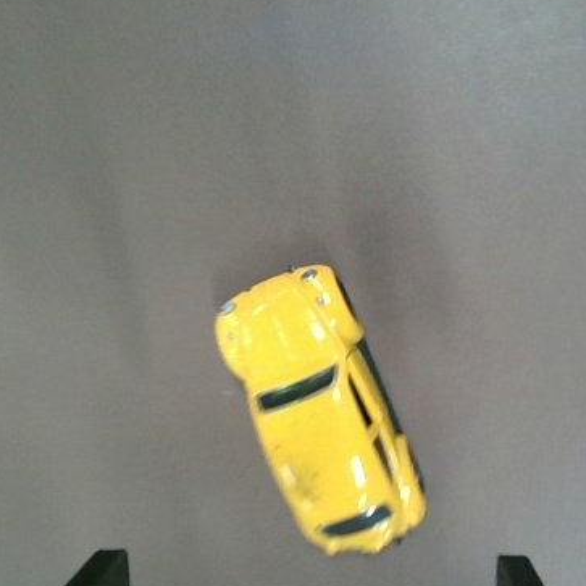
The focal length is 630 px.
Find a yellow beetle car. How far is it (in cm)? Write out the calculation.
Position in the image: (320, 431)
Edge pixels: (266, 281), (381, 550)
Span in pixels = sqrt((381 - 266)^2 + (550 - 281)^2) = 293 px
Actual span ≈ 10.1 cm
Depth = focal length * actual span / span in pixels = 630 * 10.1 / 293 = 21.7 cm
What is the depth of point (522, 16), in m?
0.214
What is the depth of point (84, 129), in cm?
23.3
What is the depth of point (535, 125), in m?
0.219
